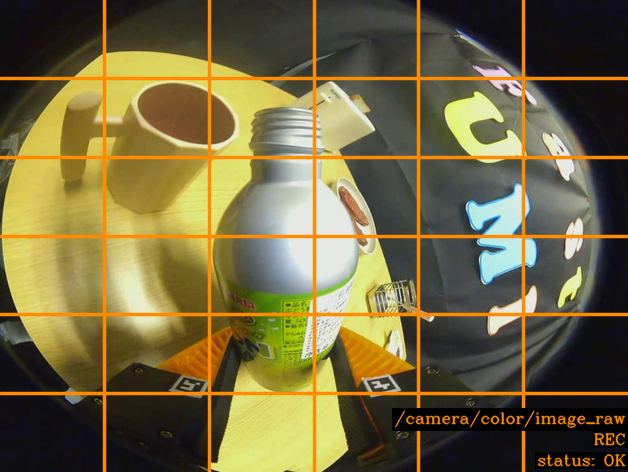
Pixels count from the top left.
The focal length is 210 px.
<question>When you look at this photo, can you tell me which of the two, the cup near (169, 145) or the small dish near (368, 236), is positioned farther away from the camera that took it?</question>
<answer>the small dish</answer>
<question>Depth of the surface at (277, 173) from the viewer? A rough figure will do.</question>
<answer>7 cm</answer>
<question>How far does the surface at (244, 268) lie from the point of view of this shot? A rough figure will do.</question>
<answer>7 cm</answer>
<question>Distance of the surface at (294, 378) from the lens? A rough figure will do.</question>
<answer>11 cm</answer>
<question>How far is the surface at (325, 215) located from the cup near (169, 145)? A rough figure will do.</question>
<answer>10 cm</answer>
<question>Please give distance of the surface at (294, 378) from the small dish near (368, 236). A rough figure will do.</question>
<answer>46 cm</answer>
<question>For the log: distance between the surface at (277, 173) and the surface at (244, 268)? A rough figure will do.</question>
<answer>4 cm</answer>
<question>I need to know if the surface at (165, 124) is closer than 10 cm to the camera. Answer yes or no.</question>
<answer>no</answer>
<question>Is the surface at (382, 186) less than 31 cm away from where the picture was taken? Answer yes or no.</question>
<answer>no</answer>
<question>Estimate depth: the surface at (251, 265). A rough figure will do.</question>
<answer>7 cm</answer>
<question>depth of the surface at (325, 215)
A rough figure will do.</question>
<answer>8 cm</answer>
